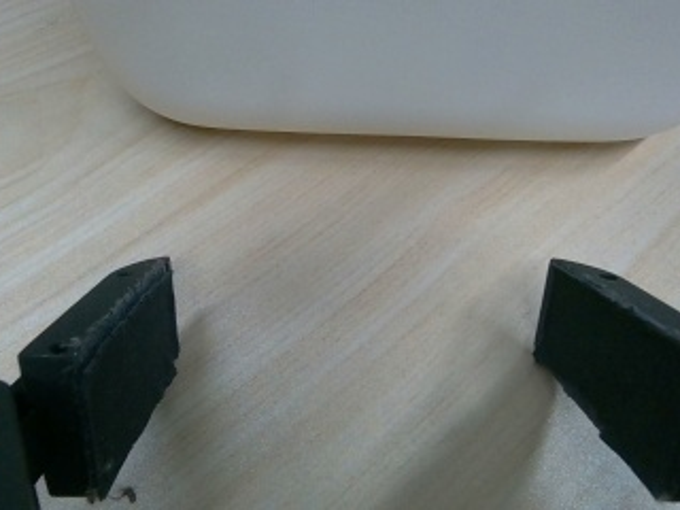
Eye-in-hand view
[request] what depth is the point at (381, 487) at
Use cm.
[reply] approx. 11.6 centimetres
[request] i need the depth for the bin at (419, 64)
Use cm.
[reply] approx. 13.2 centimetres
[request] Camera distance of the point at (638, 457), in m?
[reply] approx. 0.081 metres
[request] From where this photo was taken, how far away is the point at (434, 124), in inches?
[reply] approx. 5.9 inches
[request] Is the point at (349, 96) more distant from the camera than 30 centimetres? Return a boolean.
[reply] false
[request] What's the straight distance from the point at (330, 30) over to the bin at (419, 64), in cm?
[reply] approx. 2.7 centimetres
